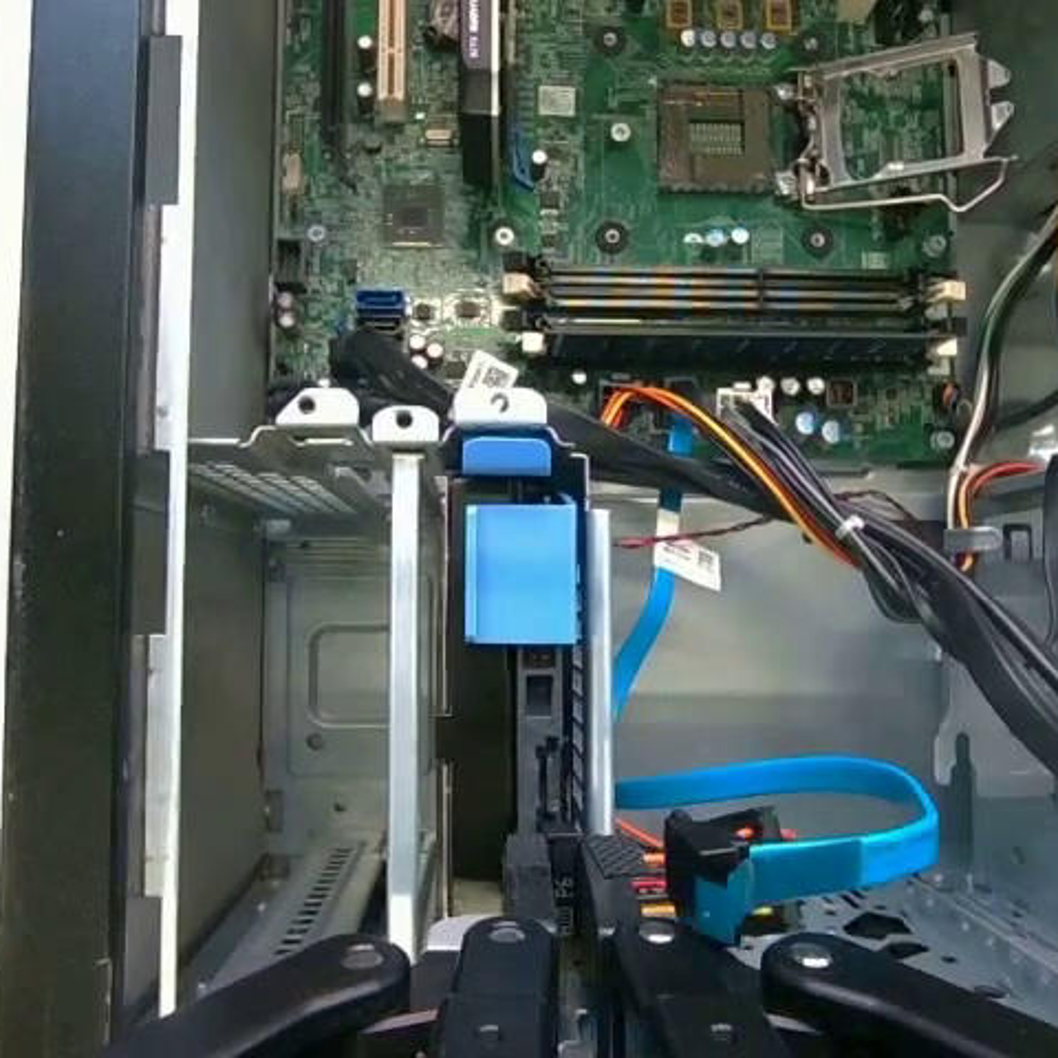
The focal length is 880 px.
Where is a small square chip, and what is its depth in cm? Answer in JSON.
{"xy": [411, 203], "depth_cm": 31.0}
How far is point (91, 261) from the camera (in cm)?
14.7
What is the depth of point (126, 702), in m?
0.145
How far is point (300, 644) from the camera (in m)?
0.313
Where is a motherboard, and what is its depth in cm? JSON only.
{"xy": [547, 186], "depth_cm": 31.3}
